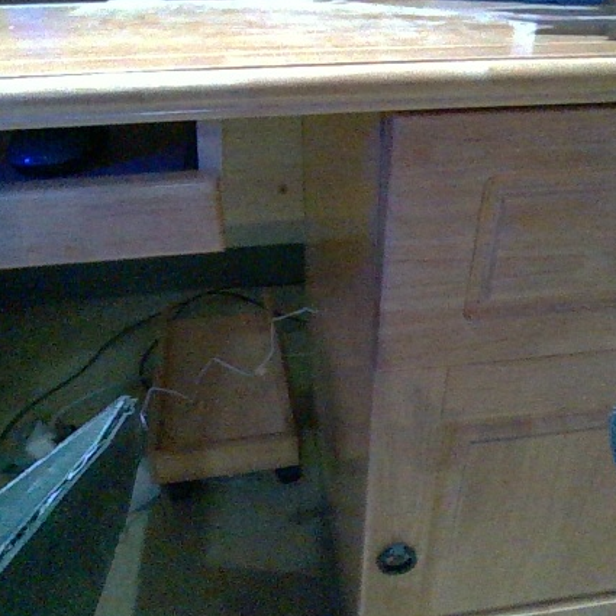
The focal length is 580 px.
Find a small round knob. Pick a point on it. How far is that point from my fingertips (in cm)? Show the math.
Where the fingertips would meet: at (369, 420), depth ≈ 10.0 cm
Small round knob: at (397, 560), depth ≈ 57.6 cm
Forward = object depth − fingertip depth = 57.6 − 10.0 = 47.6 cm
Right of the fingertips ≈ 6.6 cm
Down from the fingertips ≈ 24.8 cm
Total distance = √(forward² + right² + down²) = √(47.6² + 6.6² + 24.8²) = 54.1 cm
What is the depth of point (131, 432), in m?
0.096
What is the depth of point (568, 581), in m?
0.638
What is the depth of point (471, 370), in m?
0.452
